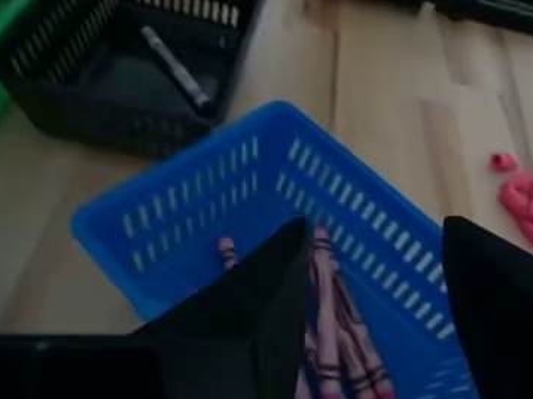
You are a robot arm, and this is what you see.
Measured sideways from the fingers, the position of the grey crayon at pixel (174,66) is 11 centimetres left.
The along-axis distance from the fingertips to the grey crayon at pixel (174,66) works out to 21 centimetres.
